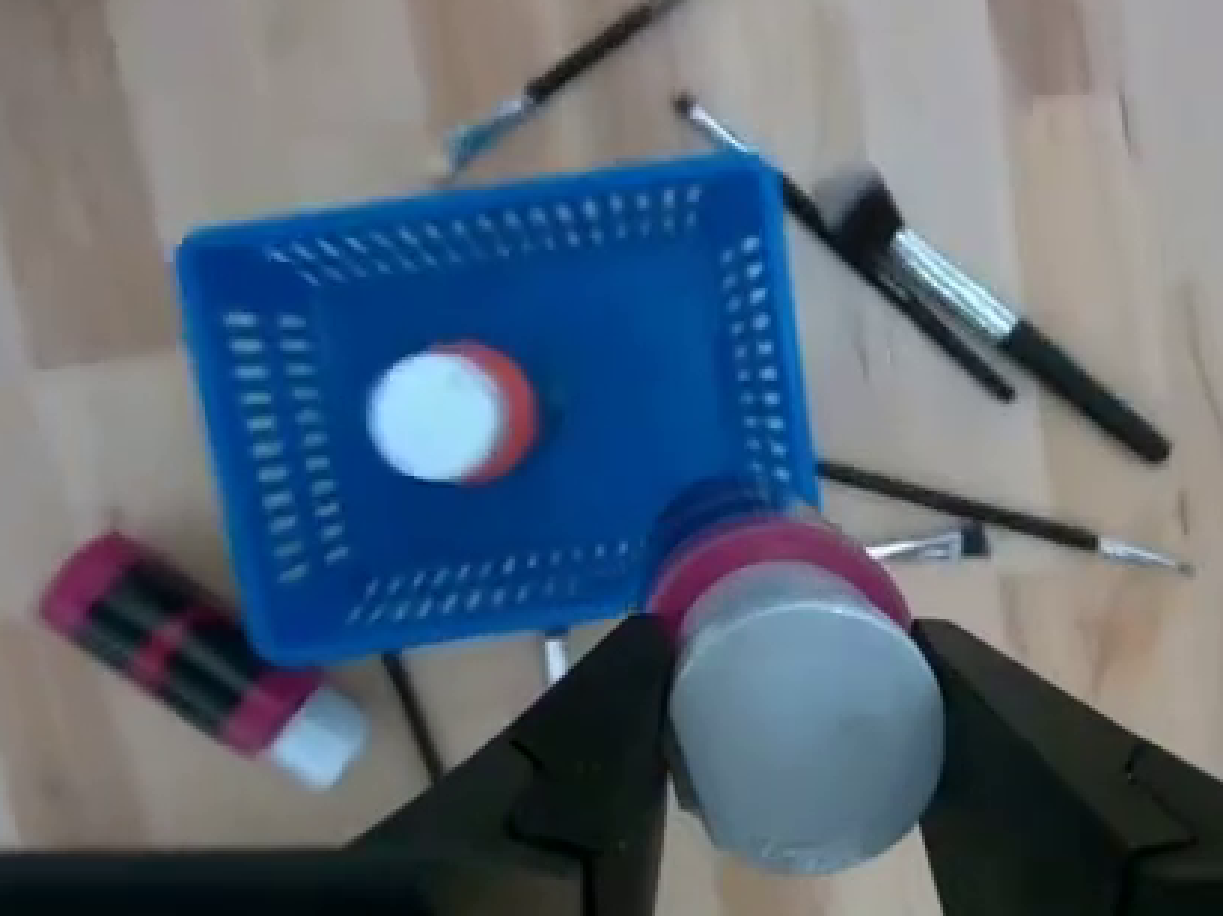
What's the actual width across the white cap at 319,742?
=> around 2.3 centimeters
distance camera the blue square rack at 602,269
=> around 30.1 centimeters
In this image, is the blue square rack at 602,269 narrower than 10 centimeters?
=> no
